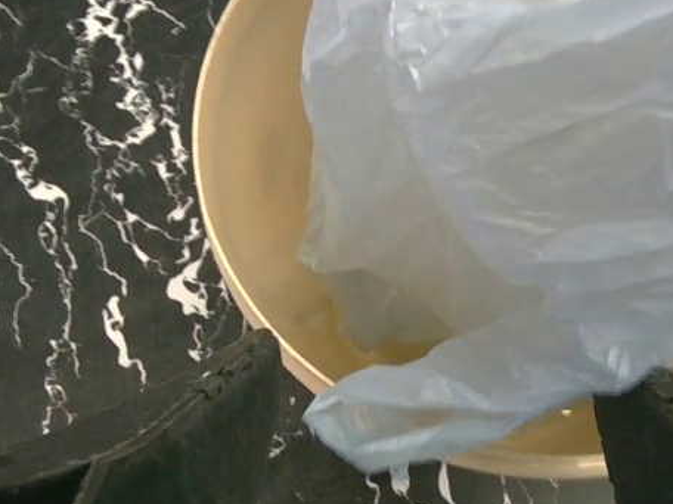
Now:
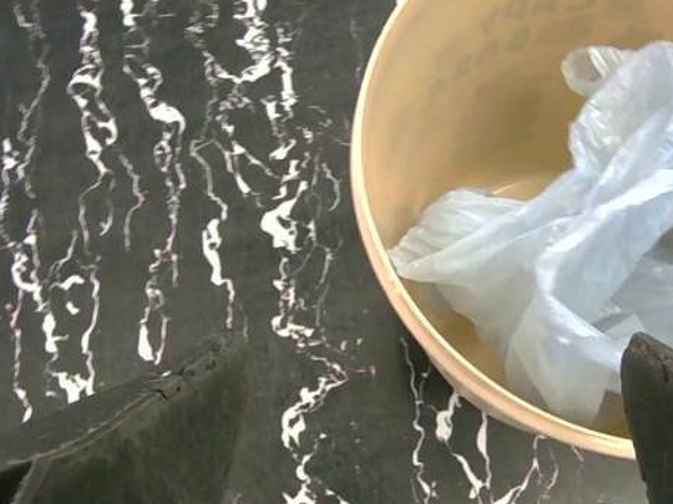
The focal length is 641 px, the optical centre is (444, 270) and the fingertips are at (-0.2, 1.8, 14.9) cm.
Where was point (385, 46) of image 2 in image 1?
[220, 53]
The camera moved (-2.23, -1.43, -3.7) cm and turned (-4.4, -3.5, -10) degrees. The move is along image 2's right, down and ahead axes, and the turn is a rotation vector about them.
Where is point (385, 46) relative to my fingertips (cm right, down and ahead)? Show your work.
Match in image 1: (220, 53)
Lens distortion: small
Without the rotation = (220, 53) rotated by (4.4, 3.5, 10) degrees = (302, -32)
Disparity in x = 302 − 385 = -83 px
Pixels from centre = 302 − 444 = -142 px
Depth = (focal length × move right − pixels from centre × move ahead) ÷ disparity = (641 × (-2.23) − (-142) × (-3.7)) ÷ (-83) = (-1429.43 − 525.4) ÷ (-83) = -1954.83 ÷ (-83) = 23.6 cm
Right of the camera = (x − centre x) × depth ÷ focal length = (385 − 444) × 23.6 ÷ 641 = -2.2 cm
Down from the camera = (y − centre y) × depth ÷ focal length = (46 − 270) × 23.6 ÷ 641 = -8.2 cm
From the fingertips = (right, down, depth) − fingertips = (-2.2, -8.2, 23.6) − (-0.2, 1.8, 14.9) = (-2.0, -10.0, 8.7) cm
Between the fingers? no
